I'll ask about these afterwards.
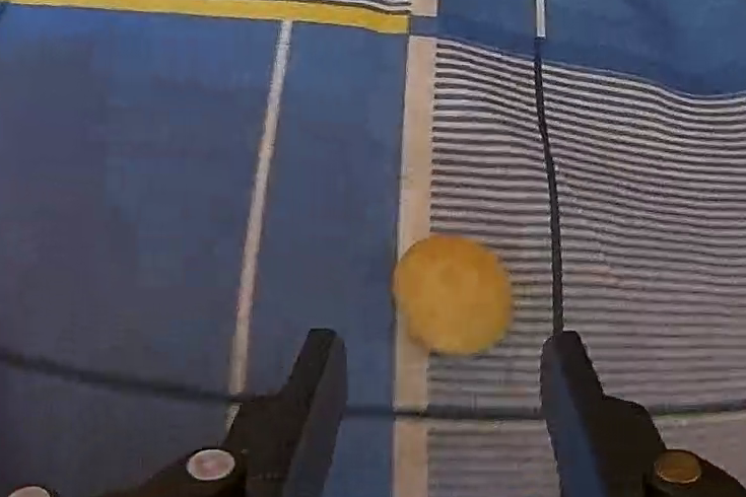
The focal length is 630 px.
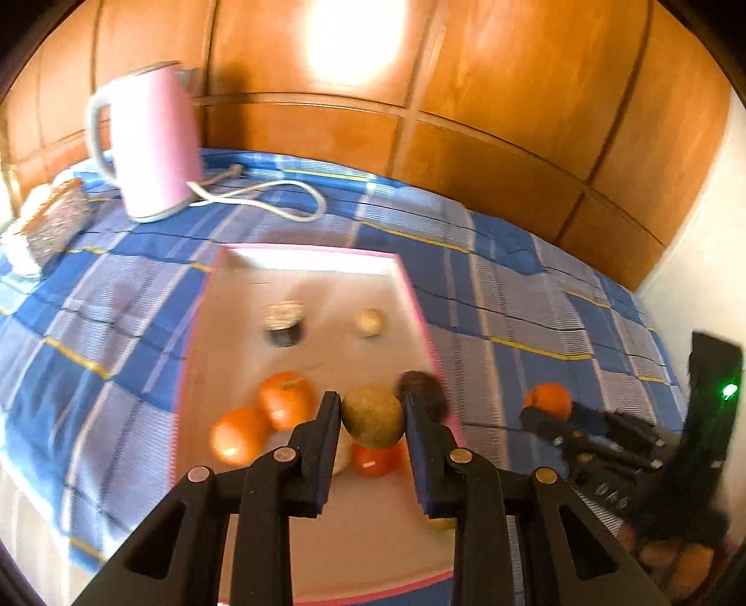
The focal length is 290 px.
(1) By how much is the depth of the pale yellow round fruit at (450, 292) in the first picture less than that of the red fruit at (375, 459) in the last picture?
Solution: 3.1 cm
